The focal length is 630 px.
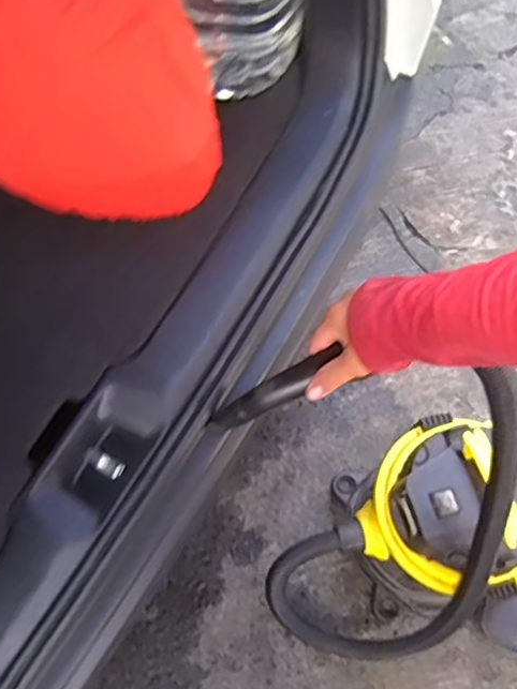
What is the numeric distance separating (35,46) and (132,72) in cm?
8.6

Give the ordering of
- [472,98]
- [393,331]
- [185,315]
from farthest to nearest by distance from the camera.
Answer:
[472,98] → [185,315] → [393,331]

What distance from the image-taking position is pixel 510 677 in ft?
3.70

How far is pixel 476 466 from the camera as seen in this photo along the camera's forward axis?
0.93 metres

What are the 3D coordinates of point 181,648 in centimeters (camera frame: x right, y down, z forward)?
(-14.7, 58.2, 114.0)

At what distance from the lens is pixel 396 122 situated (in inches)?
36.25

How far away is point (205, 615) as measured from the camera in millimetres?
1166

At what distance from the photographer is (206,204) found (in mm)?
750

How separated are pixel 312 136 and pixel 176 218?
193 millimetres

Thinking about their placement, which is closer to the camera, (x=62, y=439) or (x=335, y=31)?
(x=62, y=439)

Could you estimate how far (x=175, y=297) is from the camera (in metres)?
0.71

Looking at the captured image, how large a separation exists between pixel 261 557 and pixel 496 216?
0.95 metres

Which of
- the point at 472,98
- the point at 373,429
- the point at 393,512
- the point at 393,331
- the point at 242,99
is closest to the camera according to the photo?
the point at 393,331

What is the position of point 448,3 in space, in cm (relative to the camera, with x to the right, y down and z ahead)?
(48.2, -85.0, 174.7)

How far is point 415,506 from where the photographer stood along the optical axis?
0.94m

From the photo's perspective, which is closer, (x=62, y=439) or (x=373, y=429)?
(x=62, y=439)

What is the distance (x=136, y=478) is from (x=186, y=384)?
118mm

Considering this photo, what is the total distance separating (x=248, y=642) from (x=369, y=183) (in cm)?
84.1

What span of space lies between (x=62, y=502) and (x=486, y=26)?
5.332 feet

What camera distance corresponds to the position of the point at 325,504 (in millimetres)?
1258

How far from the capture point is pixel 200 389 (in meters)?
0.71

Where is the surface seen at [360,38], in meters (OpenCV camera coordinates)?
(0.116, -0.341, 0.774)

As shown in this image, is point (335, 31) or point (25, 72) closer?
point (25, 72)
